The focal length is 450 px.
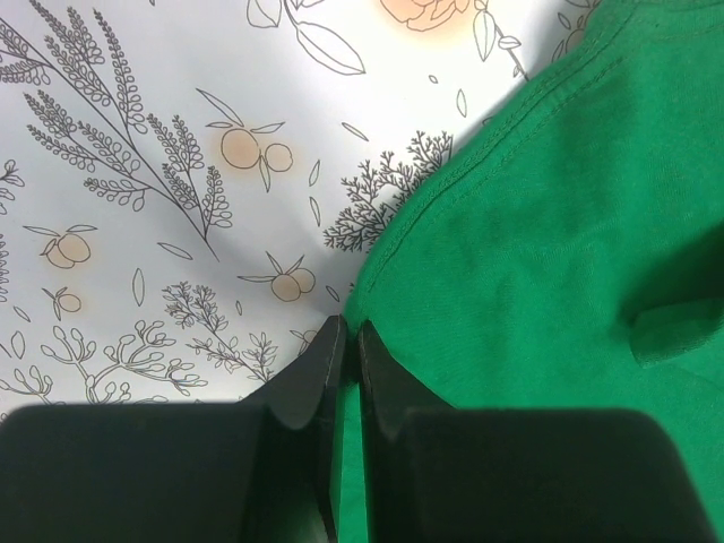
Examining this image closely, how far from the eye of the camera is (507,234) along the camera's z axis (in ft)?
0.483

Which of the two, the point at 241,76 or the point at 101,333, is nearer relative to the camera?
the point at 241,76

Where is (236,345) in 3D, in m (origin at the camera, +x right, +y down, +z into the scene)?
(-0.042, 0.025, 0.159)

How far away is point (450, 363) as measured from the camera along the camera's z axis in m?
0.170

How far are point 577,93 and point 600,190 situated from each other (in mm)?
33

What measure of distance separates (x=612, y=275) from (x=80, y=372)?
196mm

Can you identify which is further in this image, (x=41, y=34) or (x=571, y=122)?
(x=571, y=122)

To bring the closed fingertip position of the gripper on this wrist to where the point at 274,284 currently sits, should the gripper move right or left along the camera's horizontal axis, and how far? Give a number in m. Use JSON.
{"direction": "left", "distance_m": 0.025}

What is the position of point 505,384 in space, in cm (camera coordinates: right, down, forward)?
(6.1, 4.4, 17.9)

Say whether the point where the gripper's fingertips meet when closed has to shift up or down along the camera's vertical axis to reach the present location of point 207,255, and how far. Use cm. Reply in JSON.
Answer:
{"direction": "up", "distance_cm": 2.5}

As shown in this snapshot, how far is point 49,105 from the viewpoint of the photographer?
115mm

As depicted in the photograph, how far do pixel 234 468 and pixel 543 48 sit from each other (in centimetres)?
13.3

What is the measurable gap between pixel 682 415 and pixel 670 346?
6.4 centimetres

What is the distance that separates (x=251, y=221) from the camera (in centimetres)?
13.7

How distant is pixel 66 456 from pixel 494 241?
0.137m

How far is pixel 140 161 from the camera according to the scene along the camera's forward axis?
12.5 cm

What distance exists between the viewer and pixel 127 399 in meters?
0.165

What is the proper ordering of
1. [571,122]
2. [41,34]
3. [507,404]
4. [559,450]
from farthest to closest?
[507,404]
[571,122]
[41,34]
[559,450]

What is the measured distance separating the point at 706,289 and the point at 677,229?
0.100ft

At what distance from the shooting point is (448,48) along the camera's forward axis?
120 mm

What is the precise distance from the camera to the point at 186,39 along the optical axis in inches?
4.39

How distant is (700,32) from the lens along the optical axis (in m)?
0.126

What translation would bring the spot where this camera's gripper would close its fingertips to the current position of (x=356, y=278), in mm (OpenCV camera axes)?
(3, -17, 2)

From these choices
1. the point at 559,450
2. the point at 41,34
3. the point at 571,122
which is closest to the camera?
the point at 559,450

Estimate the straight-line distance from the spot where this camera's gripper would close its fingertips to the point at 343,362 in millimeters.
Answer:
27

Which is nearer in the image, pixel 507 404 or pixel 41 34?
pixel 41 34

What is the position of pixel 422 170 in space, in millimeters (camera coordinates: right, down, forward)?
(21, -32, 136)
